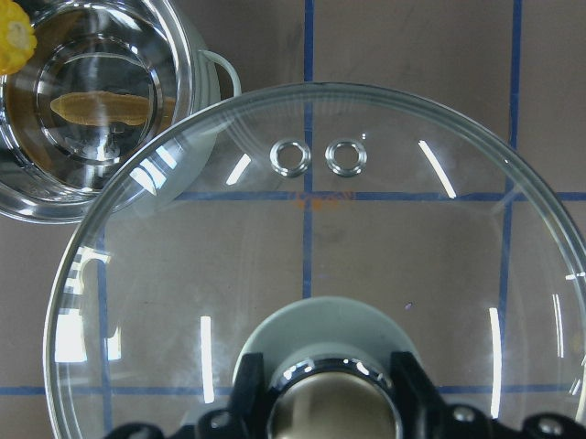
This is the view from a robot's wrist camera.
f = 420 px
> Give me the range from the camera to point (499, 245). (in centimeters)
48.6 centimeters.
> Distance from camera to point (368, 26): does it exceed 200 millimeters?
Yes.
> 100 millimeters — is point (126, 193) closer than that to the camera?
No.
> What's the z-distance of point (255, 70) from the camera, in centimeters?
47.5 centimeters.
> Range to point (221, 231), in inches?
16.4 inches.
